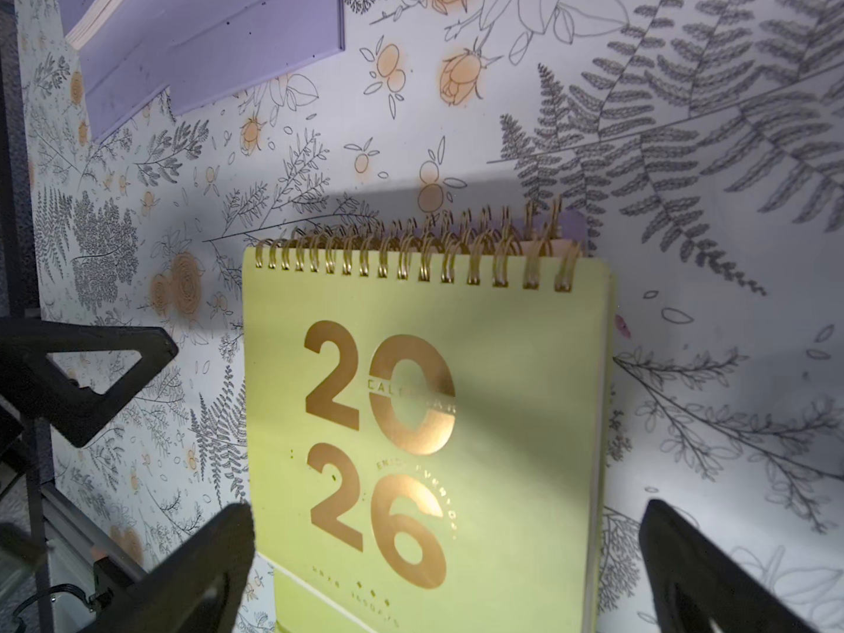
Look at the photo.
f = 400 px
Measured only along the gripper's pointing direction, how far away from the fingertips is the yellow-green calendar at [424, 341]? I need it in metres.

0.041 meters.

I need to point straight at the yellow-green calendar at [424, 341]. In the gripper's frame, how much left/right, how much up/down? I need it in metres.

Left by 0.005 meters and up by 0.022 meters.

